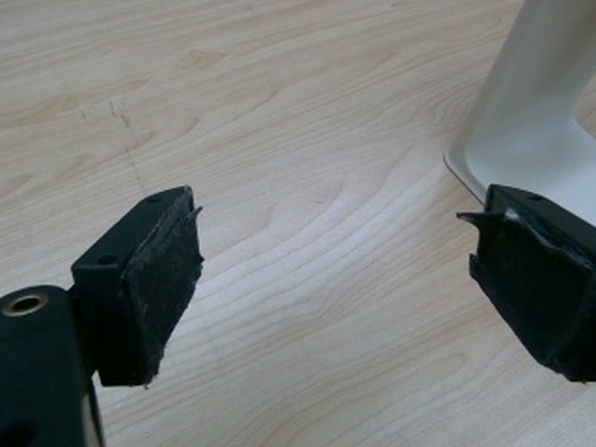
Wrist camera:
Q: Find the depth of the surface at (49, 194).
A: ~264 mm
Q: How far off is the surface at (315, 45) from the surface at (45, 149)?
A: ~226 mm
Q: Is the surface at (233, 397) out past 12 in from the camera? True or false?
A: false
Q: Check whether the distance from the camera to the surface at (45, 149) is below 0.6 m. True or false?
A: true
